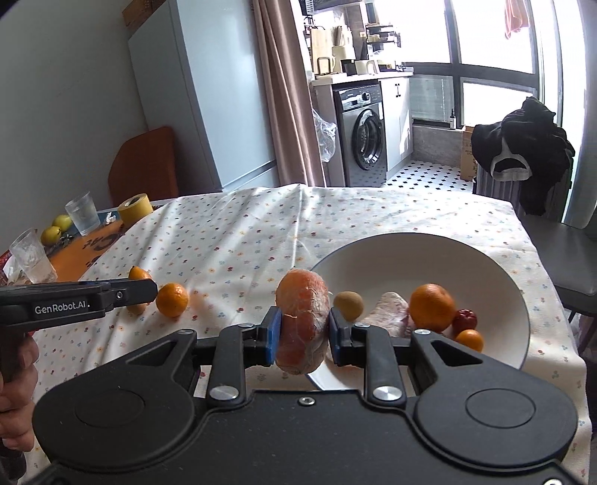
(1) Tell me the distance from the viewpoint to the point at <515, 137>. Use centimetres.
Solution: 75.9
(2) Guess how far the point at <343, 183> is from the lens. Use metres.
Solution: 1.721
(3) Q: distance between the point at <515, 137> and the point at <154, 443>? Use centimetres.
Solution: 116.9
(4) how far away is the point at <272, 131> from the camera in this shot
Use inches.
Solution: 45.9
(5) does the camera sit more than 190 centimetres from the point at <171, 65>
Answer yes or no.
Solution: no
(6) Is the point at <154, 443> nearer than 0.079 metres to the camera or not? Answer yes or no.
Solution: yes
